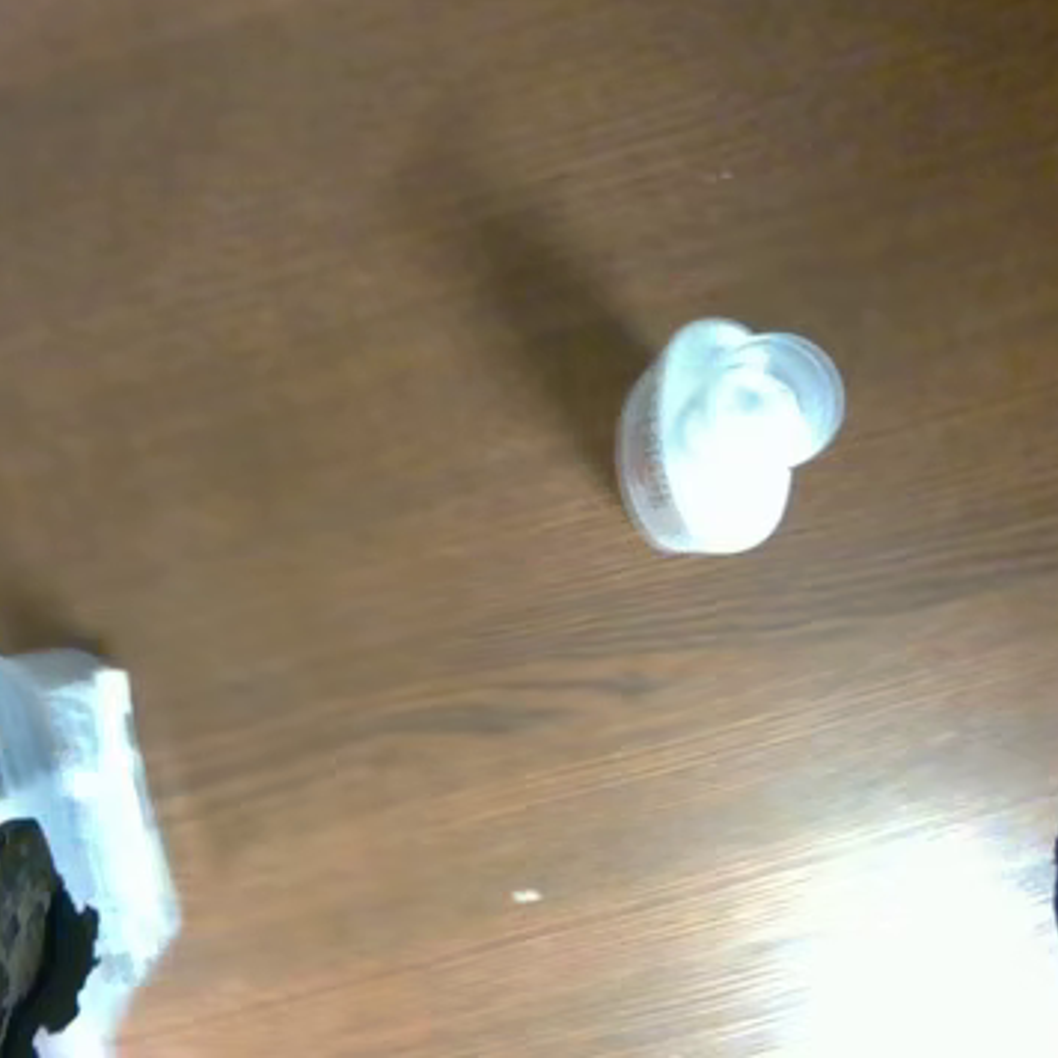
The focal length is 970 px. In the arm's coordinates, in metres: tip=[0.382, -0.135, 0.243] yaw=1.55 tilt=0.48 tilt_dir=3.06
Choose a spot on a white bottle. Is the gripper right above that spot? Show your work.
White bottle: pixel (735, 408)
Spot straight below the gripper: (499, 653)
Error right in the image ≈ 0.055 m
Error up in the image ≈ 0.068 m
Image right, in the arm's axes = (cos(yaw), sin(yaw)) = (cos(1.55), sin(1.55)) = (0.021, 1.000)
Image up, in the arm's axes = (-sin(yaw), cos(yaw)) = (-1.000, 0.021)
Move = error right × image right + error up × image up = 0.055 × (0.021, 1.000) + 0.068 × (-1.000, 0.021) = (-0.067, 0.056) m
Goal = tip + move = (0.382, -0.135) + (-0.067, 0.056) = (0.315, -0.079) m
Distance to move = √((-0.067)² + 0.056²) = 0.087 m
Lined up (within 0.02 m)? 0.087 ≥ 0.02, so no
